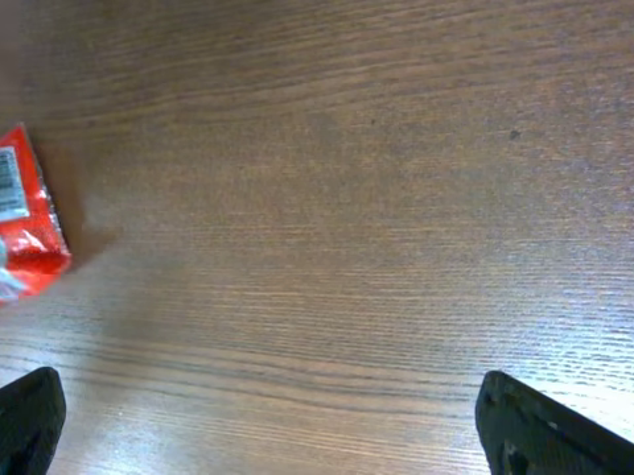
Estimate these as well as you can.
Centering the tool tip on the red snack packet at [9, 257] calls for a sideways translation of 17.5 cm left.
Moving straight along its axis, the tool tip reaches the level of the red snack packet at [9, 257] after 18.1 cm.
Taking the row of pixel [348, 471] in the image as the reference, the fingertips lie above it.
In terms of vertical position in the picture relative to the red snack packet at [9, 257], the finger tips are further down.
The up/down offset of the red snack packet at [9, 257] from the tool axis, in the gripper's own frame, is 6.1 cm down.
